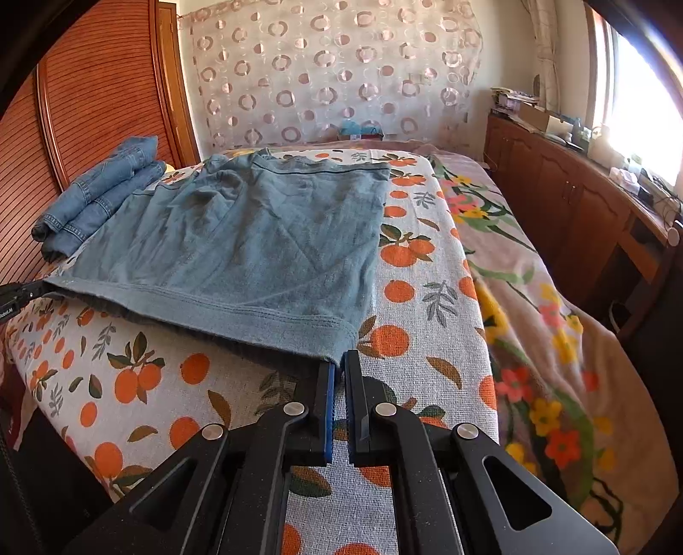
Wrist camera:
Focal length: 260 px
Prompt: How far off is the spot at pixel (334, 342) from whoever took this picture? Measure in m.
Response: roughly 0.143 m

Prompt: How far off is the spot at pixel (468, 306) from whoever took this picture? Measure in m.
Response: roughly 0.174 m

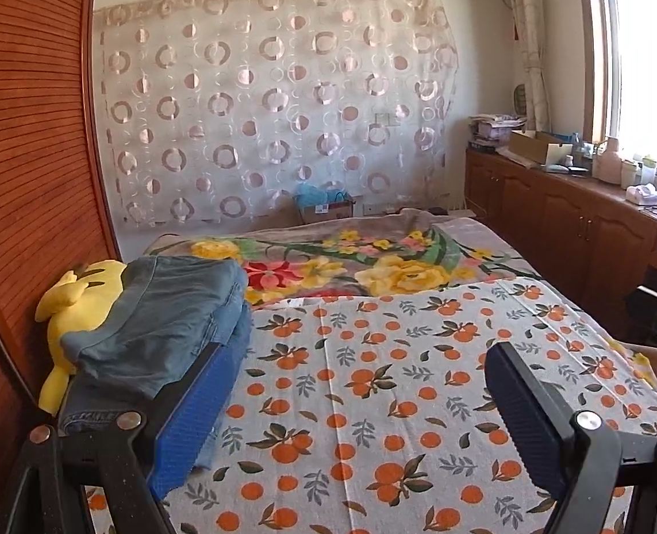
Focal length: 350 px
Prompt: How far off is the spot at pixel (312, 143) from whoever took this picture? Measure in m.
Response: roughly 2.130 m

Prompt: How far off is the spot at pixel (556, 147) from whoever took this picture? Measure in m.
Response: roughly 1.571 m

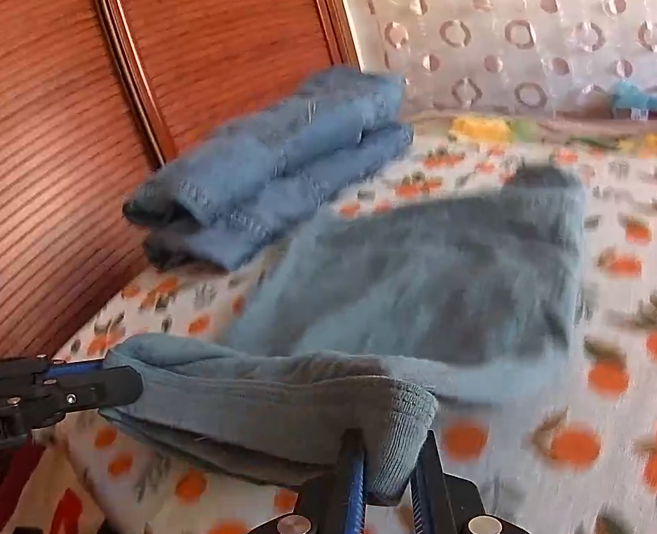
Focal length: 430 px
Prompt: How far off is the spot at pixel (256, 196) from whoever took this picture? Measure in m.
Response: roughly 0.418 m

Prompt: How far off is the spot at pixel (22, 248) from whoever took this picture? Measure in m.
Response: roughly 0.744 m

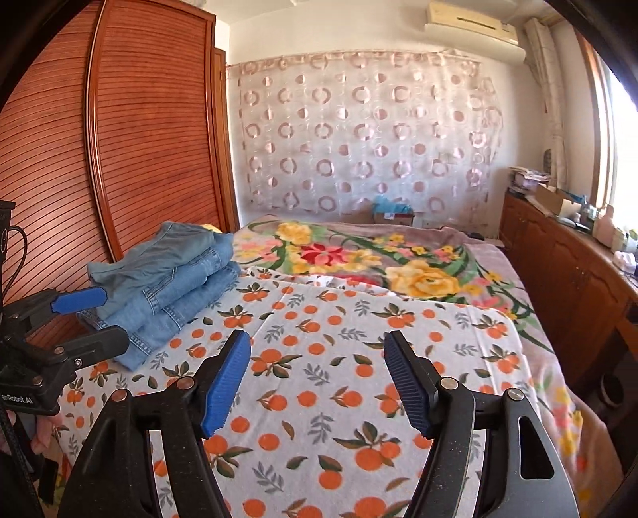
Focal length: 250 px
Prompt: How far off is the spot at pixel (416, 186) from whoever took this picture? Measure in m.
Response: roughly 1.936 m

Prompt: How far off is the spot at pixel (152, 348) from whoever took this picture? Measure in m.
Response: roughly 0.377 m

